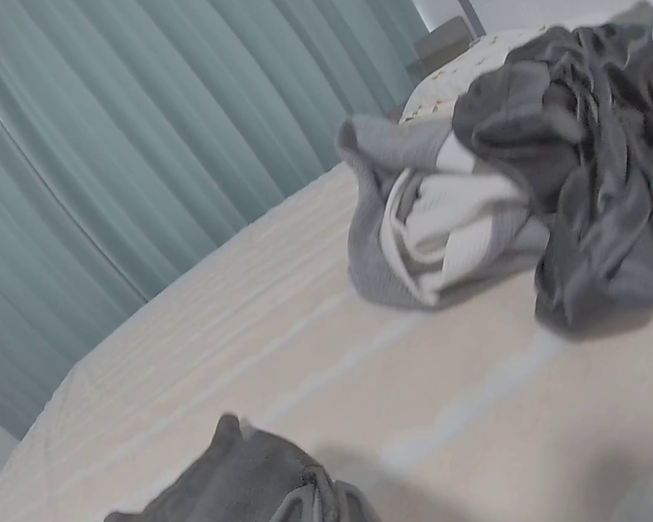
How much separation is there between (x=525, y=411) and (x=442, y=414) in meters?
0.036

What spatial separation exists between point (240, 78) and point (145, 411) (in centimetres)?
126.6

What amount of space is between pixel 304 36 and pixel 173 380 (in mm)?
1372

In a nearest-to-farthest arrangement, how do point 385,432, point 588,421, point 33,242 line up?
point 588,421, point 385,432, point 33,242

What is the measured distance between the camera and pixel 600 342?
107mm

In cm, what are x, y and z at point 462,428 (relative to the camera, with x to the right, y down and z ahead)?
(5.8, 6.7, 11.3)

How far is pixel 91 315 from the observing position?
4.330 feet

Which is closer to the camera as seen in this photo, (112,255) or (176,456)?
(176,456)

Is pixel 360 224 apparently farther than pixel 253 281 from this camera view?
No

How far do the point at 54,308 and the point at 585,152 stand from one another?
6.255 feet

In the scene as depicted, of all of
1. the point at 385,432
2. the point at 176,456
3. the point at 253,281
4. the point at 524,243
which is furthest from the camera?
the point at 253,281

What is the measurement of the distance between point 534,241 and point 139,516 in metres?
0.300

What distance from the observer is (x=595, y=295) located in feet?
0.340

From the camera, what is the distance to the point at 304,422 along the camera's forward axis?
0.537 ft

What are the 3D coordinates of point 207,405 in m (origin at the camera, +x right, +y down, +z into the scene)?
(-0.102, 0.120, 0.237)

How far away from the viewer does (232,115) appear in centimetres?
121.6

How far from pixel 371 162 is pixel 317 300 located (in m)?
0.129

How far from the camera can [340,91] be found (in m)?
1.287

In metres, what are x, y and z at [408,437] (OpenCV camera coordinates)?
(0.038, 0.077, 0.123)

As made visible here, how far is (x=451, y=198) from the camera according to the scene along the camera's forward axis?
169 mm

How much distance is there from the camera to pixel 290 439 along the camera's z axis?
15.7cm

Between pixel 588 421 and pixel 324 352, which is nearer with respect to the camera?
pixel 588 421

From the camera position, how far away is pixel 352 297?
0.840ft
